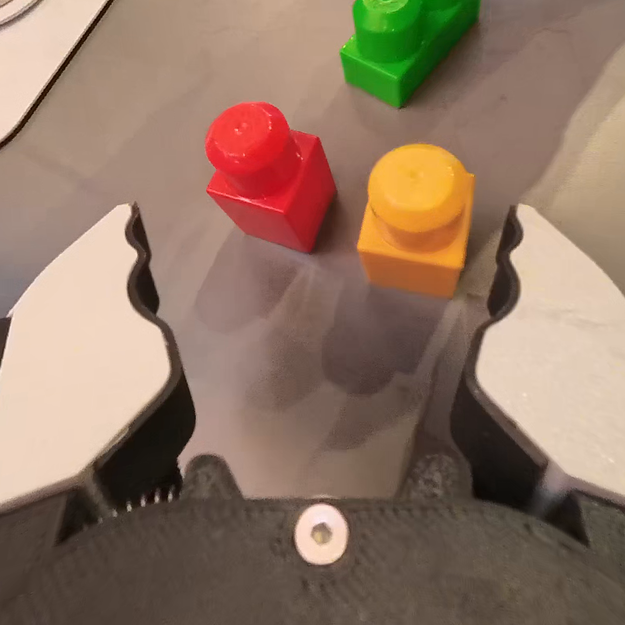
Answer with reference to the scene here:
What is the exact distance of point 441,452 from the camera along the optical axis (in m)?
0.150

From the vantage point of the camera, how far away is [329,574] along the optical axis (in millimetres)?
52

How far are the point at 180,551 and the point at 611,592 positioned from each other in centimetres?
4.5

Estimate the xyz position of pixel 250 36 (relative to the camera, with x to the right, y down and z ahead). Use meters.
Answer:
(-0.031, -0.143, 0.201)

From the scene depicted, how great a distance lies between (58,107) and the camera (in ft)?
0.711

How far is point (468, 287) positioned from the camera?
15.7 cm

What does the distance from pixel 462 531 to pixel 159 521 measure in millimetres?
35

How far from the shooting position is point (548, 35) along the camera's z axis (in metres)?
0.168

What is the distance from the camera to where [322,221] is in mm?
174

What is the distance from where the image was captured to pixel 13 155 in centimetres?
21.5

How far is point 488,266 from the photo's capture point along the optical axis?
0.157m

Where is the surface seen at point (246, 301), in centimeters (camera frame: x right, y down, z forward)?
(-2.5, -0.7, 17.4)

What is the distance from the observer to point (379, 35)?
0.480ft

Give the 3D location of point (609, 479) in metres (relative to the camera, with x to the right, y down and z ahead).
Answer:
(0.040, 0.021, 0.062)
